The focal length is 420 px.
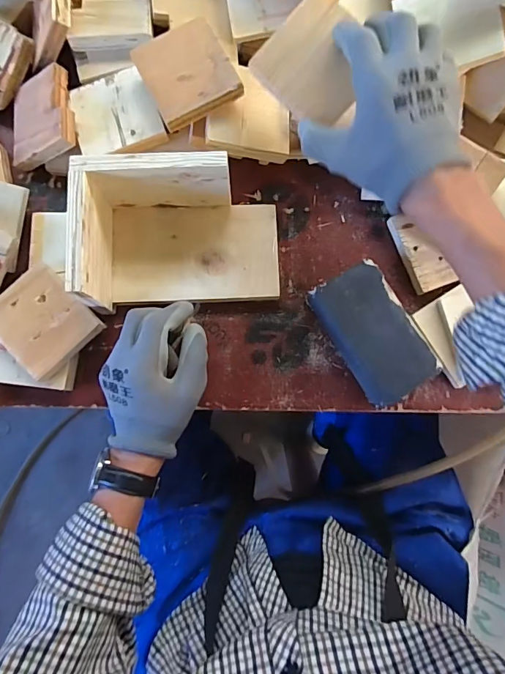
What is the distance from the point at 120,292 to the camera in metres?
0.440

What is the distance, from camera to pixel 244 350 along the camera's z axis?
0.448m

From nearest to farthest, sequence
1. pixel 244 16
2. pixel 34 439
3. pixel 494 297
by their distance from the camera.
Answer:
pixel 494 297 < pixel 244 16 < pixel 34 439

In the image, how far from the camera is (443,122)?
31.7cm

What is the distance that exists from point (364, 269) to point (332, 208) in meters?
0.091

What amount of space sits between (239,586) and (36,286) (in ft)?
1.224

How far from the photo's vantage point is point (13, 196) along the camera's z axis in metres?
0.438

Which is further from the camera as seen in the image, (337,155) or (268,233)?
(268,233)

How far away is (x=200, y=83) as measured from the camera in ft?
1.341

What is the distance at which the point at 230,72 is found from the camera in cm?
40.9

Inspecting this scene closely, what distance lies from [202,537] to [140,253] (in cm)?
34.7

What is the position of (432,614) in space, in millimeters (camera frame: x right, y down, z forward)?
(191, 295, 449)

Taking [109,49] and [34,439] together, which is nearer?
[109,49]

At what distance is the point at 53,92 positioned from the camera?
1.438ft

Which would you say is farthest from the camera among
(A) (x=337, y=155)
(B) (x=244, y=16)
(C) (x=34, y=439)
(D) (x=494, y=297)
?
(C) (x=34, y=439)

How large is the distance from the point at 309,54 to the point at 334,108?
0.164 feet

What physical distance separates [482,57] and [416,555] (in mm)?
522

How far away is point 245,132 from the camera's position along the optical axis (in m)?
0.431

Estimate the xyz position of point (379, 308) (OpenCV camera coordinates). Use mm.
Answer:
(128, -28, 425)

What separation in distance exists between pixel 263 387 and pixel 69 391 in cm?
20.0

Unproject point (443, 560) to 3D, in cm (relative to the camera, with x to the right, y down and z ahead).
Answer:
(21.5, 25.0, 47.2)

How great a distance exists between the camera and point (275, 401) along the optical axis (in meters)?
0.443

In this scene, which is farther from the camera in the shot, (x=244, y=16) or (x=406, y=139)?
(x=244, y=16)
